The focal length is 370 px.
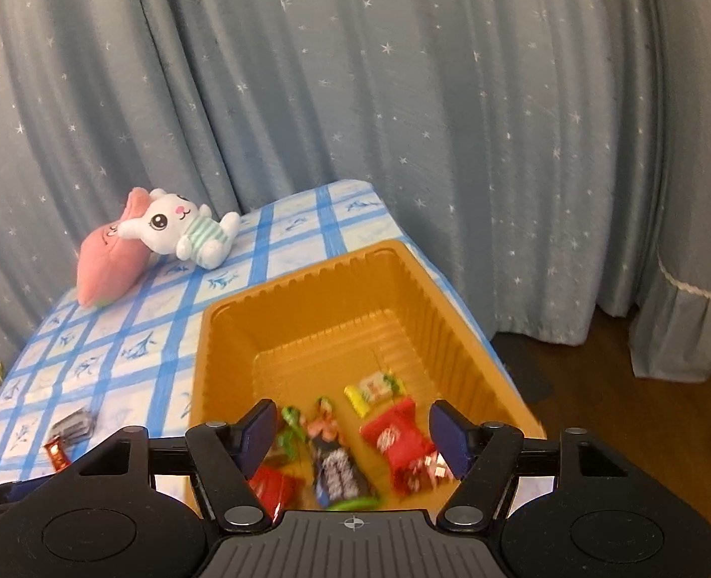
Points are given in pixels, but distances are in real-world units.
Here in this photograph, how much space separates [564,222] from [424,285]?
2.756ft

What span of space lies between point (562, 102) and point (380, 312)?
78.2cm

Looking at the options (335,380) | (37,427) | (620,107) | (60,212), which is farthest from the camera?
(620,107)

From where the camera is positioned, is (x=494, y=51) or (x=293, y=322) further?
(x=494, y=51)

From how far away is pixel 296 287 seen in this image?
14.54 inches

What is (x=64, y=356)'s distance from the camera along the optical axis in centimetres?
49.2

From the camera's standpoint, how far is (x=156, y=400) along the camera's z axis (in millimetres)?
361

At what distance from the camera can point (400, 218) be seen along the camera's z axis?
2.949ft

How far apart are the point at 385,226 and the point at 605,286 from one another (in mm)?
1041

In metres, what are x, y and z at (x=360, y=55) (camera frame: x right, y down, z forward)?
(0.011, -0.490, 0.682)

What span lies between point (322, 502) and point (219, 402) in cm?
11.9

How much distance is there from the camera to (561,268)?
101.4cm

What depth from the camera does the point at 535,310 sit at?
114.9 cm

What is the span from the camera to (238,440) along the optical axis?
0.089m

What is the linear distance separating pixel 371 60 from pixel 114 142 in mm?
611

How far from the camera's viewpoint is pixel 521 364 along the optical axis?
115.9 cm

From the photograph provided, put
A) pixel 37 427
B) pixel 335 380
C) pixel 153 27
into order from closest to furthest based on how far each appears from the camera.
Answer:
pixel 335 380 → pixel 37 427 → pixel 153 27

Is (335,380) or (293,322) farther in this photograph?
(293,322)

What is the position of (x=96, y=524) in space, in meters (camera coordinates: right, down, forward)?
(-0.044, 0.039, 0.043)

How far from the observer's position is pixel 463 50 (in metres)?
0.719

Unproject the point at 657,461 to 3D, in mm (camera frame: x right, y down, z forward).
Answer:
(876, 471, 734)

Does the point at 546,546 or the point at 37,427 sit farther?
the point at 37,427

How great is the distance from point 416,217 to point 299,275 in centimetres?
58.2
